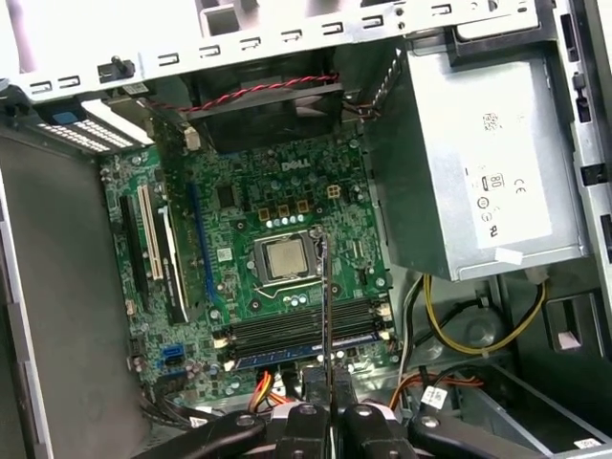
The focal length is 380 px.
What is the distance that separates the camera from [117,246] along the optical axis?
352 millimetres

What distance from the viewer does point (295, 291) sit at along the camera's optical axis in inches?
13.91

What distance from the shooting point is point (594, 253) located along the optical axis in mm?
212

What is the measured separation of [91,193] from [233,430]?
0.307 meters

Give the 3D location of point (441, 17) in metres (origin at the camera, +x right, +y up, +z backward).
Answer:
(0.074, 0.116, -0.202)

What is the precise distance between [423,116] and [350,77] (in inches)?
2.96

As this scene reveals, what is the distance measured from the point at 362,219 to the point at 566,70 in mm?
190

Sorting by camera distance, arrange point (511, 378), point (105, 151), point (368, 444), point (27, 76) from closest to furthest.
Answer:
point (368, 444)
point (27, 76)
point (511, 378)
point (105, 151)

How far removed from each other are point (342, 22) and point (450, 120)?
0.080 m

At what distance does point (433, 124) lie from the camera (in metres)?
0.214

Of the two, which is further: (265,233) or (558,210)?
(265,233)

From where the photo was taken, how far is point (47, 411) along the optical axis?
23.9cm

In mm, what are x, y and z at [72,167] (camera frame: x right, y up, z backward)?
(-195, 55, -317)

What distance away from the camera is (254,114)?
0.773 feet

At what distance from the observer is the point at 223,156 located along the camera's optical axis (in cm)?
35.3

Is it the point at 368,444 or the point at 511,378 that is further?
the point at 511,378

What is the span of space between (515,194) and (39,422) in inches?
11.41

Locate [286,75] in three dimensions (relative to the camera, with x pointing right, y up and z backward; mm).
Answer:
(-10, 89, -213)

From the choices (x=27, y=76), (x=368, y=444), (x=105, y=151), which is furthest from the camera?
(x=105, y=151)

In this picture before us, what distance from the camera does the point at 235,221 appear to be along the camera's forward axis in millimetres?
354

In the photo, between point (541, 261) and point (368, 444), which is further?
point (541, 261)

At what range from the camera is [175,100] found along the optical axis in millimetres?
222

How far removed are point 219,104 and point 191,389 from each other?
10.31 inches
